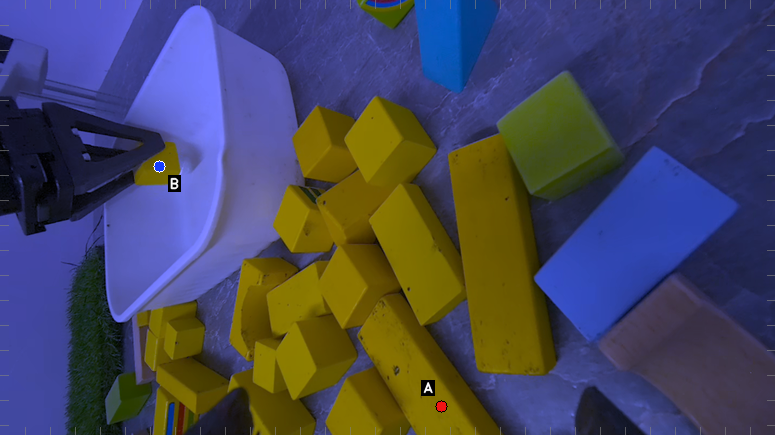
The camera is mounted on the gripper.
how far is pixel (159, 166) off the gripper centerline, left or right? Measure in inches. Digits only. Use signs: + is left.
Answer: 8.6
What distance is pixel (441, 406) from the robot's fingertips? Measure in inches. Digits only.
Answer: 3.0
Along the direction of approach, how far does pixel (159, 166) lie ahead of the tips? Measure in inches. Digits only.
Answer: 9.0
